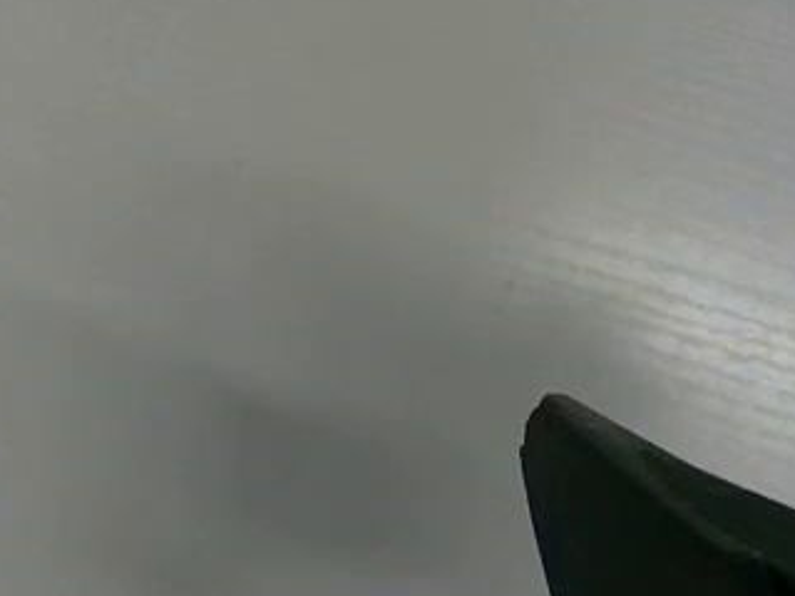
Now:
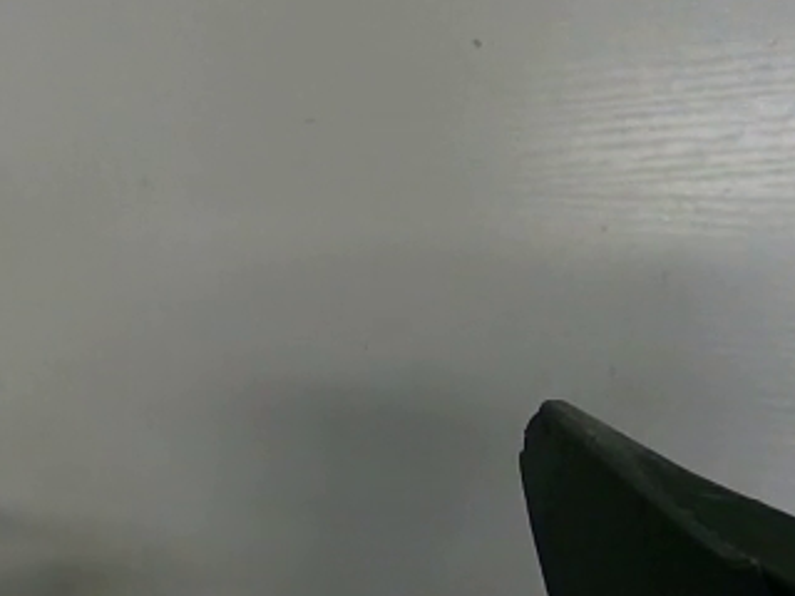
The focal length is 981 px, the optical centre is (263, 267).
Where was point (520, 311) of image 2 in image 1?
out of view
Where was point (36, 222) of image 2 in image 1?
[145, 456]
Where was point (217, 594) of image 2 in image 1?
out of view
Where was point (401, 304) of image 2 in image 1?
out of view
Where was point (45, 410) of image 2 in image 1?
out of view
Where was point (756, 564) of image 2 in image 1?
on the gripper
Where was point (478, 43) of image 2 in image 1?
hidden
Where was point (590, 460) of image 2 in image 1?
on the gripper
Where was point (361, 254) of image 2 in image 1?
out of view
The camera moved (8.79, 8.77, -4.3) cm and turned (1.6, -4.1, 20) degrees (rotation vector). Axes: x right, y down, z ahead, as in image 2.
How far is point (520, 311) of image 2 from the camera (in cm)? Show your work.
Same point in image 1: out of view, so can't triangulate
Estimated depth ≈ 28.3 cm
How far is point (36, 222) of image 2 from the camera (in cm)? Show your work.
Same point in image 1: (145, 456)
Lens distortion: small
With the camera's turn undone = (145, 456) rotated by (-1.6, 4.1, -20) degrees = (290, 500)
Parallax in y = 500 - 222 = 278 px
Pixels from centre = 500 - 267 = 233 px
Depth = (focal length × move down - pixels from centre × move ahead) / parallax = (981 × 8.77 - 233 × (-4.3)) / 278 = (8603.37 - (-1001.9)) / 278 = 9605.27 / 278 = 34.6 cm
